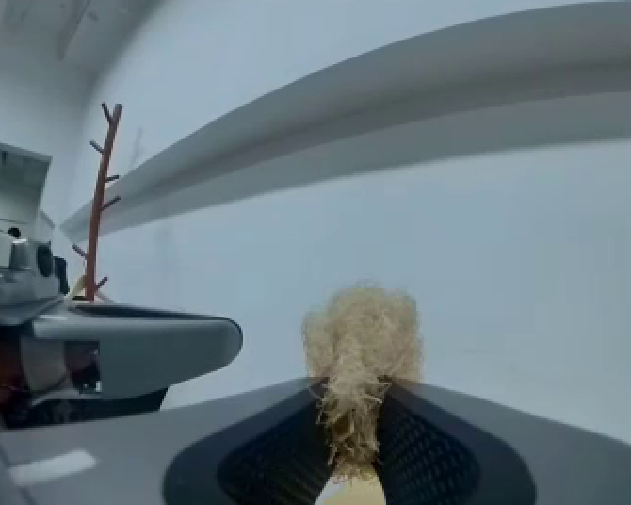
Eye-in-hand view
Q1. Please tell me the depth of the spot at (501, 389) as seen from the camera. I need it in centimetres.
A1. 38.0 cm

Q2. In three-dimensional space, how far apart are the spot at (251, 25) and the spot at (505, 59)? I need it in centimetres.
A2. 62.2 cm

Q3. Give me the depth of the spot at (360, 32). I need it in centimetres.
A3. 41.3 cm

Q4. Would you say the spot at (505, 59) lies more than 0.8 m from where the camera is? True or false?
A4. false

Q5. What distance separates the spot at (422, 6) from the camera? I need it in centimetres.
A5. 34.6 cm

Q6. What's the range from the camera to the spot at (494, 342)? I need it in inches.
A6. 15.6 in

